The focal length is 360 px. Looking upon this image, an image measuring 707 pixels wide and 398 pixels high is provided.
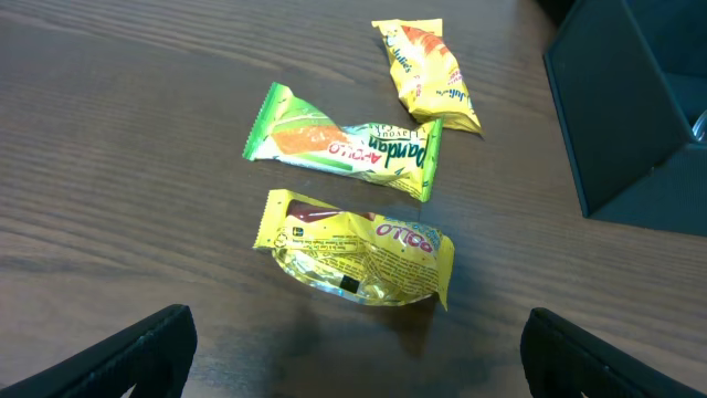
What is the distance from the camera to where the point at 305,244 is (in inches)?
7.41

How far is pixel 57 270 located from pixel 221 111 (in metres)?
0.138

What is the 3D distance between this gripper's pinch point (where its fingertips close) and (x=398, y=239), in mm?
96

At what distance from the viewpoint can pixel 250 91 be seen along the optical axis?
0.895 feet

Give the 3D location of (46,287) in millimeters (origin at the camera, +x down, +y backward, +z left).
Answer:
(46, -184, 160)

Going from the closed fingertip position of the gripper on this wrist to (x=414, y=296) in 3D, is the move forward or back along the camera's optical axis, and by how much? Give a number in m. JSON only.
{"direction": "forward", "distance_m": 0.087}

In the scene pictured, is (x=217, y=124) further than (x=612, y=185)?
Yes

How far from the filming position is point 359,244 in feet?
0.619

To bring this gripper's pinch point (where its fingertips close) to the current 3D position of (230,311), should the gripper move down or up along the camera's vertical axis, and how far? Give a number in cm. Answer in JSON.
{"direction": "down", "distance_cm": 2.5}

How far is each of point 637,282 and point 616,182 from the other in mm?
63

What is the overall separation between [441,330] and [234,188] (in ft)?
0.487

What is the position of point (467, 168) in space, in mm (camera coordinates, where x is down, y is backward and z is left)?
(-22, -254, -79)

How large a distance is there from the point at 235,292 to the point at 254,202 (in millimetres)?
56

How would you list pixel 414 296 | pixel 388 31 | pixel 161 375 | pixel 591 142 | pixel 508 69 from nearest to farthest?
pixel 161 375 → pixel 414 296 → pixel 591 142 → pixel 388 31 → pixel 508 69

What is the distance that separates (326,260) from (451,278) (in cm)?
7.4

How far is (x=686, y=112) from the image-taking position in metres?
0.307

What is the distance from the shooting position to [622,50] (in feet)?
0.740

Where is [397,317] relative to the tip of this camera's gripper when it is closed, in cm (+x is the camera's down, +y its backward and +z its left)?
(3.0, -9.8, -2.3)

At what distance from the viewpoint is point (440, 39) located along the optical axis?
272mm

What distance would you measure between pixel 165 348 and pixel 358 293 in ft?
0.402

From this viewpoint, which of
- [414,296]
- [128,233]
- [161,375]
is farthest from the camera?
[128,233]

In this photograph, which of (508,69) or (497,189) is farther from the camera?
(508,69)

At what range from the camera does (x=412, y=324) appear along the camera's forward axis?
0.193m

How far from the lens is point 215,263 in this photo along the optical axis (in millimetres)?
199

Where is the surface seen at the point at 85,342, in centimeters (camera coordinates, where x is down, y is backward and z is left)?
(6.9, -17.2, 13.2)

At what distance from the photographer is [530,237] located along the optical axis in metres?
0.229

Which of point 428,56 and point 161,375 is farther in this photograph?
point 428,56
